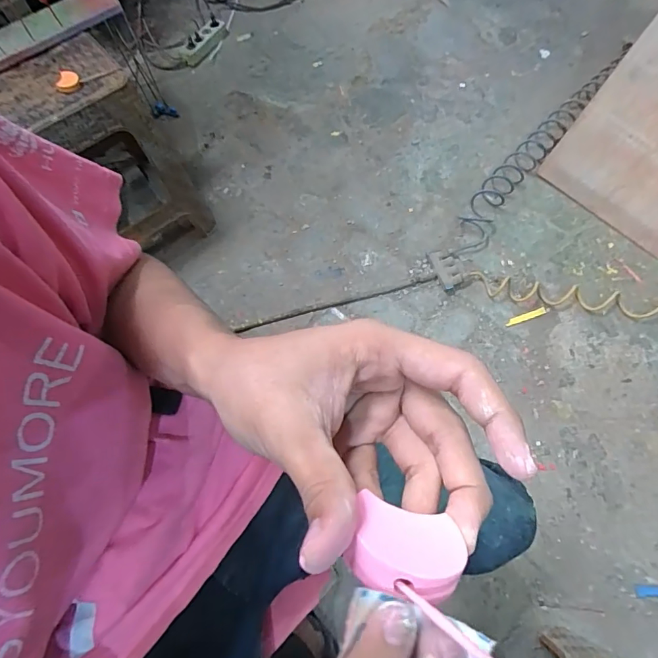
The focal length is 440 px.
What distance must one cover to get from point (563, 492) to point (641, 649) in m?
0.31

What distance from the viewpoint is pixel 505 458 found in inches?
6.24

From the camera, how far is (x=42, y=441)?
0.25 metres

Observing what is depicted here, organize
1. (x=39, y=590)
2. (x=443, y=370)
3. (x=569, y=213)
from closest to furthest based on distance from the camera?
(x=443, y=370), (x=39, y=590), (x=569, y=213)

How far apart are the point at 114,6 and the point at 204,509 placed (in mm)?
1014

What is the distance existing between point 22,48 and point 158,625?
1.08 m

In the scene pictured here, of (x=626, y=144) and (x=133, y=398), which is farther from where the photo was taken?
(x=626, y=144)

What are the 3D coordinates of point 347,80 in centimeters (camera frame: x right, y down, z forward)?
(6.2, -84.7, 151.0)

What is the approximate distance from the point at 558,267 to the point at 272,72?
114.2 centimetres

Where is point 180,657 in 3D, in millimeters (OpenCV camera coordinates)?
(-123, 272, 368)

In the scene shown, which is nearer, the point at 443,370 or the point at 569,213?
the point at 443,370

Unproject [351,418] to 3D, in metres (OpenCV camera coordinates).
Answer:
(0.011, 0.042, 0.205)

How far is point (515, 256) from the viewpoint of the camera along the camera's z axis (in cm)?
122.9

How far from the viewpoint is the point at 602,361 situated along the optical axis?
112.5 centimetres

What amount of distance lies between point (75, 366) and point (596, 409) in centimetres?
115.9

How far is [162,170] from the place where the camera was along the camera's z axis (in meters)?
1.04

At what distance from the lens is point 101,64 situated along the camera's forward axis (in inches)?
34.73

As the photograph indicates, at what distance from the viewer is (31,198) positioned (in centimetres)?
23.4

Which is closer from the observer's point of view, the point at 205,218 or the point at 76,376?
the point at 76,376

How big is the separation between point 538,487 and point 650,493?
25.2cm

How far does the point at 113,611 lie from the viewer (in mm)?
331

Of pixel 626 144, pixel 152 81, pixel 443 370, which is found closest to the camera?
pixel 443 370

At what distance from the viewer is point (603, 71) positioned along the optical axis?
142.3 centimetres
